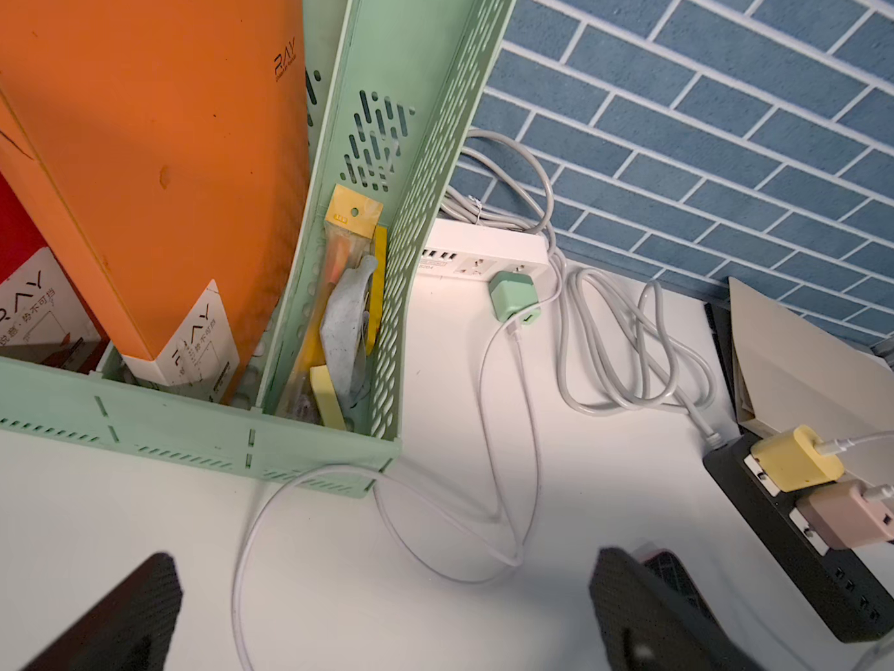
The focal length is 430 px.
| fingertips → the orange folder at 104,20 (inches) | 7.3 |
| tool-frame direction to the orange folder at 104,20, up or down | up |
